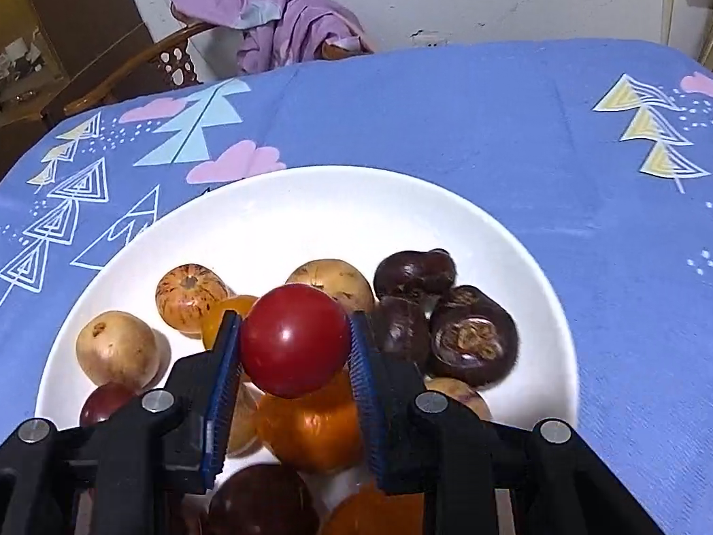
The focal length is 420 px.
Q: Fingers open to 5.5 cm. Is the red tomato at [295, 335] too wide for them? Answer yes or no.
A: No.
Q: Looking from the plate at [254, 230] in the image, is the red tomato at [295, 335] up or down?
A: down
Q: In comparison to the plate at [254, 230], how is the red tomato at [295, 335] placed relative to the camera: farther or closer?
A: closer
